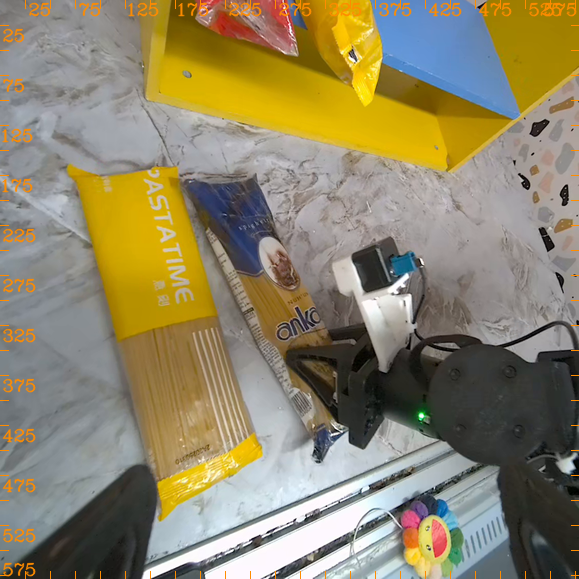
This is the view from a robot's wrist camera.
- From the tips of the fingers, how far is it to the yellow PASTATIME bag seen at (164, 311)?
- 24.3 cm.
